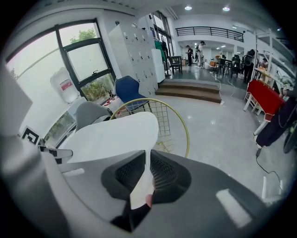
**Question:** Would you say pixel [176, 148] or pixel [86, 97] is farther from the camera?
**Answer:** pixel [86, 97]

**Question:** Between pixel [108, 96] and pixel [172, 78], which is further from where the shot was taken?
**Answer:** pixel [172, 78]

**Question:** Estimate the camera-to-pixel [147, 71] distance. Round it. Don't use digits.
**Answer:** one hundred fifty-two centimetres

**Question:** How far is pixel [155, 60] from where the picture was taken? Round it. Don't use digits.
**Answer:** one hundred sixty-five centimetres

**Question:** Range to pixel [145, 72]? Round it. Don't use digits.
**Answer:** one hundred forty-seven centimetres

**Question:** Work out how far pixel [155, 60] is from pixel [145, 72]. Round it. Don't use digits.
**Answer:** sixty-four centimetres

